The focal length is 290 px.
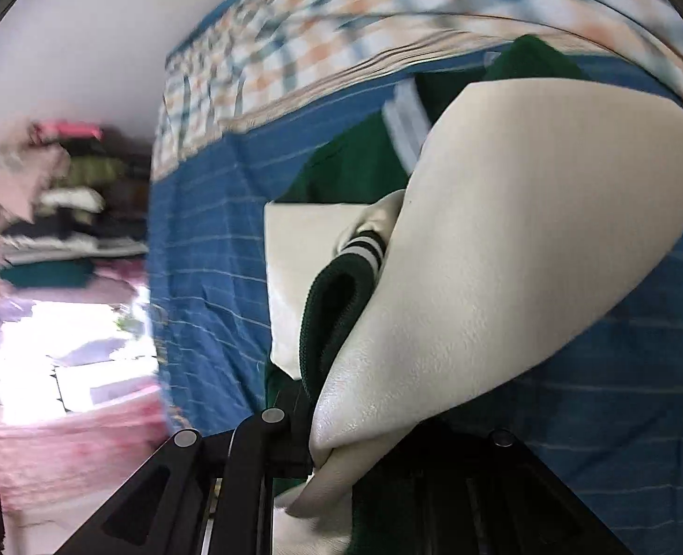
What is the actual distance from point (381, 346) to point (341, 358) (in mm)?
13

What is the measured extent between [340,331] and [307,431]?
0.033 m

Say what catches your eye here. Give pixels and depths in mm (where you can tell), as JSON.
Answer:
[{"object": "sheet", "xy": [204, 249]}, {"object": "bed", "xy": [321, 38]}, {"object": "cream sleeve", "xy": [508, 249]}, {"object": "striped cuff", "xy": [363, 249], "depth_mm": 87}]

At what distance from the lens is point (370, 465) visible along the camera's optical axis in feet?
0.223

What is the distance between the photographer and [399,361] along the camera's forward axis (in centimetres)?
6.6

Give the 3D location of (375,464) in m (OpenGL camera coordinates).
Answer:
(0.009, -0.053, -0.069)

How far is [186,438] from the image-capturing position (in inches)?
2.55

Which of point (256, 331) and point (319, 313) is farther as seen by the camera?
point (256, 331)

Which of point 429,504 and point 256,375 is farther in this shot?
point 256,375

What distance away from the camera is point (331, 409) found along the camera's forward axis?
0.234ft

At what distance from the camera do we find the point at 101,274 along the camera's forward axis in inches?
48.07

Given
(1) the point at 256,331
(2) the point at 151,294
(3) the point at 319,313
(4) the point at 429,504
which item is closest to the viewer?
(4) the point at 429,504

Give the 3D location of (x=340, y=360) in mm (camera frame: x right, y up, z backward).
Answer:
(0, -23, -77)

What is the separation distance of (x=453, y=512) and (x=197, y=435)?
7.2 centimetres

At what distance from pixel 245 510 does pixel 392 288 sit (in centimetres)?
6.6

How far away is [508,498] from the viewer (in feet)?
0.144

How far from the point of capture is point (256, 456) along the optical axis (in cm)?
6.2

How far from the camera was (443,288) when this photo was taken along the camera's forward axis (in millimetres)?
65
